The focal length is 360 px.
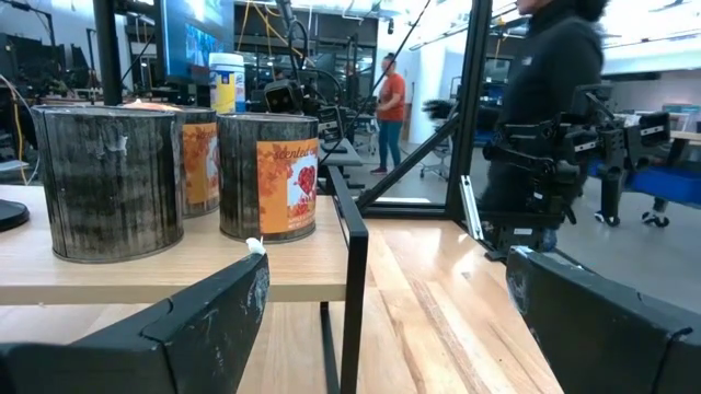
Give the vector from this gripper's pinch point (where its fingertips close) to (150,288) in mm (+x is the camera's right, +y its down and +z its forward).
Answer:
(-121, 29, 82)

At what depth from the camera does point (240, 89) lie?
1.166 m

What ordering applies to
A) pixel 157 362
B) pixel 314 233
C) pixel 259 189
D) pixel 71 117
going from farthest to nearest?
pixel 314 233, pixel 259 189, pixel 71 117, pixel 157 362

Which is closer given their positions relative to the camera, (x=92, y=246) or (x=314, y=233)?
(x=92, y=246)

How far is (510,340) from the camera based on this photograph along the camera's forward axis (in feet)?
1.312

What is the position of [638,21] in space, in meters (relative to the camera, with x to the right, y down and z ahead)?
(3.369, -2.126, 4.156)

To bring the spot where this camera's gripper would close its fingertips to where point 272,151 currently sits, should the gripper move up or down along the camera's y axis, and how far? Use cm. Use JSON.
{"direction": "up", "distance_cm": 5.2}

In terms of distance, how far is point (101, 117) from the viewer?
19.1cm

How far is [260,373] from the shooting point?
0.325 m

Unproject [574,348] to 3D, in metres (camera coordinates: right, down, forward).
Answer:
(0.050, 0.033, 0.079)

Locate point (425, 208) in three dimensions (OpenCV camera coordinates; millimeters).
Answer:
(169, 18, 836)

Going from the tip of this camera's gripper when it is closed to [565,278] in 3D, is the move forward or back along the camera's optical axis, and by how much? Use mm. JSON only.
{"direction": "back", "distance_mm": 28}

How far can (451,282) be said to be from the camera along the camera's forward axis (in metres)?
0.524

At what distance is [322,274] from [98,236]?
5.26 inches

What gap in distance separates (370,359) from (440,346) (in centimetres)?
8.2

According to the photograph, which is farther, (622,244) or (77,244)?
(622,244)

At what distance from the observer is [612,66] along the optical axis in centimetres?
441.3

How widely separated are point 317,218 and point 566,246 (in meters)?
3.177

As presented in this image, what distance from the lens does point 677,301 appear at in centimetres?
214.9

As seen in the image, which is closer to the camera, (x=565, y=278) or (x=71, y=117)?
(x=565, y=278)

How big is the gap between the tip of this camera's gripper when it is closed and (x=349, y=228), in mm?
96

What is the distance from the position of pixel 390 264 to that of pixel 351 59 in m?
4.459

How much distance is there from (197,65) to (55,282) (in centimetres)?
109.8

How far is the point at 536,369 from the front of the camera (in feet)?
1.170

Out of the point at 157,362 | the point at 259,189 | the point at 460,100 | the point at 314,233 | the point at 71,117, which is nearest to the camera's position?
the point at 157,362

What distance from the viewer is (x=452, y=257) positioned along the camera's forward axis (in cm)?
61.2

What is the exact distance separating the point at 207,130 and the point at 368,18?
5.138 meters
